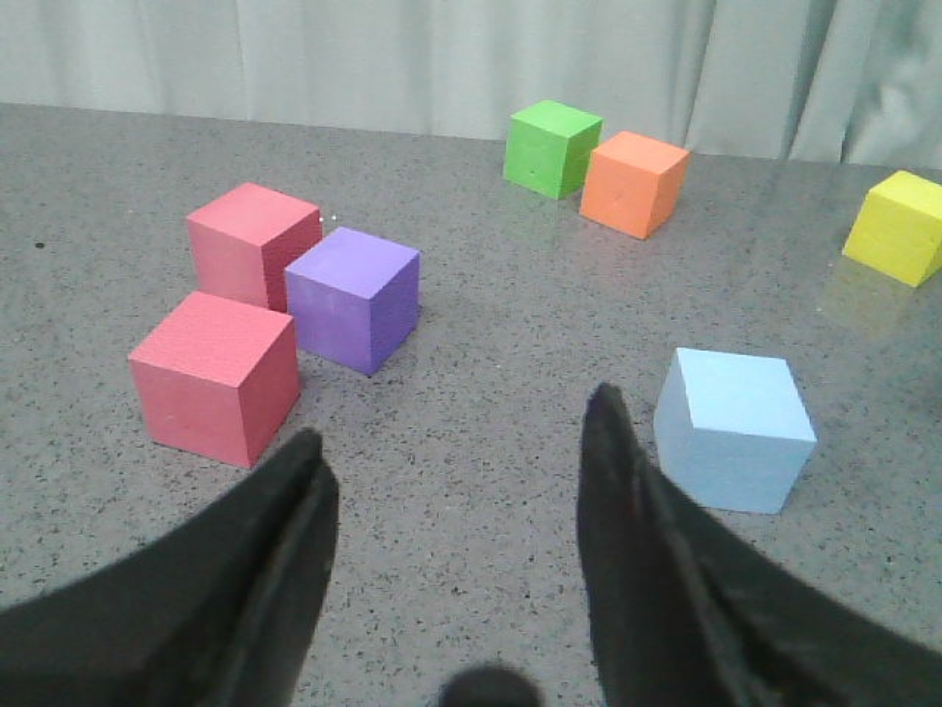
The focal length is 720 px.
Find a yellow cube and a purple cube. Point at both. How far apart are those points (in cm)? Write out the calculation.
Yellow cube: at (894, 236), depth ≈ 56.4 cm
Purple cube: at (355, 283), depth ≈ 42.1 cm
Difference in the image plane ≈ 39.7 cm
Depth difference = 56.4 − 42.1 = 14.3 cm
Total distance = √(difference in the image plane² + depth difference²) = √(39.7² + 14.3²) = 42.2 cm
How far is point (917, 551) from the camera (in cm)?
37.1
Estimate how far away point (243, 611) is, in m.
0.079
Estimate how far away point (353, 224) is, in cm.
58.8
